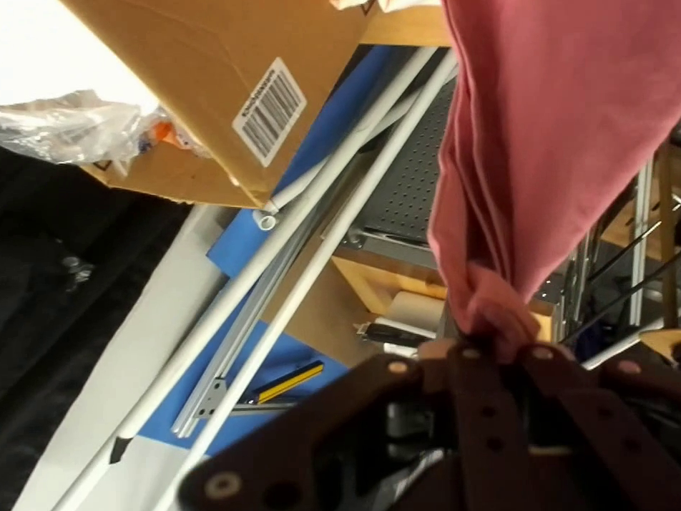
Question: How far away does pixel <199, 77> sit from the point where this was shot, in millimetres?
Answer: 380 millimetres

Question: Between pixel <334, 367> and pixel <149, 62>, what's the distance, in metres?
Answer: 1.561 metres

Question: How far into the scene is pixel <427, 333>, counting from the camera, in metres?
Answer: 1.161 metres

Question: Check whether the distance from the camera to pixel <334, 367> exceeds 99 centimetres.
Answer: Yep

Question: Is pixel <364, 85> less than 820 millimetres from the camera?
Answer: Nope

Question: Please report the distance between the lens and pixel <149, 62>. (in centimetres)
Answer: 34.8 centimetres

